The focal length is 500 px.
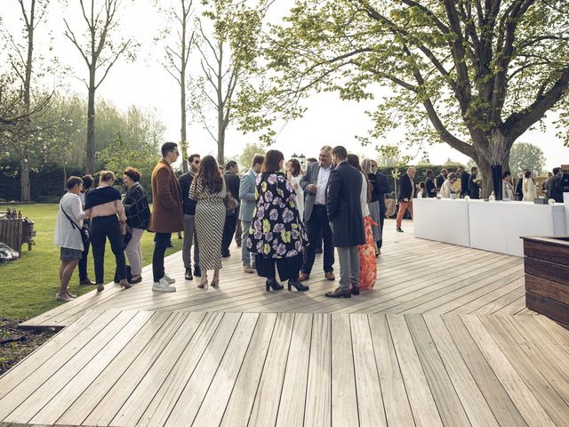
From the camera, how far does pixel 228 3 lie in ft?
48.5

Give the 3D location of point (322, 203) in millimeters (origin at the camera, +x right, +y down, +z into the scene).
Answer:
(493, -134, 6488)

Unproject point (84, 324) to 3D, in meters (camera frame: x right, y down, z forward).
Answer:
(-1.89, 1.05, 4.70)

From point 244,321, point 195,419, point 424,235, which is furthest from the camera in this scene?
point 424,235

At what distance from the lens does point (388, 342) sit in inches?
160

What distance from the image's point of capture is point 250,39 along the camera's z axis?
590 inches

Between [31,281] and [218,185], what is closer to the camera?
[218,185]

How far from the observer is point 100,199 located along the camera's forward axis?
6.06 meters

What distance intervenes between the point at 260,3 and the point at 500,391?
14109 millimetres

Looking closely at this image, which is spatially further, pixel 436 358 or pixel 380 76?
pixel 380 76

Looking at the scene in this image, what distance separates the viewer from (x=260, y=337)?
423 cm

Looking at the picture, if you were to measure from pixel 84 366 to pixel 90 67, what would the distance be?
24549 millimetres

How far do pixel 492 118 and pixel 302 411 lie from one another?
13025 millimetres

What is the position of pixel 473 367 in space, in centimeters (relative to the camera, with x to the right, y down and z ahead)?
(135, 110, 354)

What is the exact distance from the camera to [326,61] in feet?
48.8

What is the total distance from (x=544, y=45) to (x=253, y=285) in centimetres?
1436

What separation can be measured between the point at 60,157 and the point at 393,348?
33.7 meters

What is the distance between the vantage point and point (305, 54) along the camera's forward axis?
15031 millimetres

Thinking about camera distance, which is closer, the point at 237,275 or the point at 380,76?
the point at 237,275

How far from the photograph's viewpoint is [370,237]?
239 inches

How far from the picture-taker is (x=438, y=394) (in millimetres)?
3127

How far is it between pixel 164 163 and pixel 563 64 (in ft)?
43.6

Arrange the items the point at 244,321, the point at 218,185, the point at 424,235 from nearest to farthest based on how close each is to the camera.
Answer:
the point at 244,321 → the point at 218,185 → the point at 424,235
